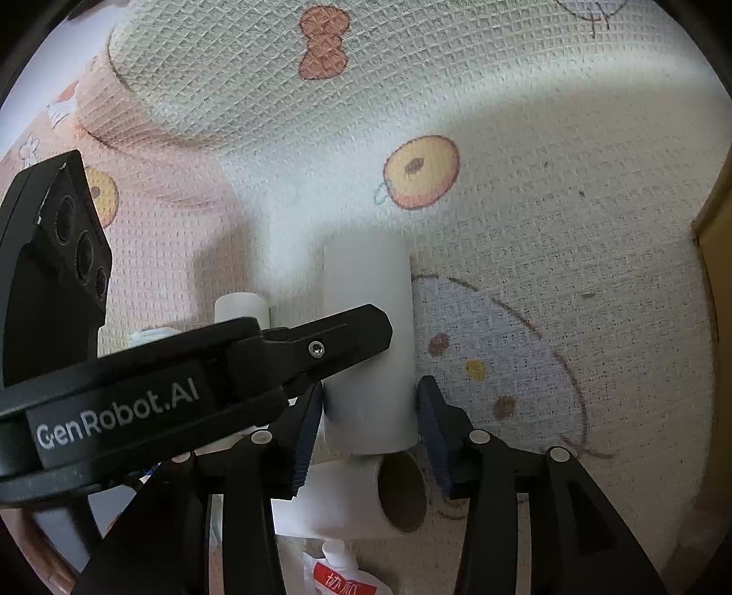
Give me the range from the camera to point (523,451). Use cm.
6.7 cm.
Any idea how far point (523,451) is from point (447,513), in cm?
6.8 cm.
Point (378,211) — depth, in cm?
16.9 cm.
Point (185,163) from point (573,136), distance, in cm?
28.3 cm.
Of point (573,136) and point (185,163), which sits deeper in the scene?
Point (185,163).
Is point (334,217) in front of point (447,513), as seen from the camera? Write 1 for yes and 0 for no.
0
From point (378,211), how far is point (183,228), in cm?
18.4 cm.
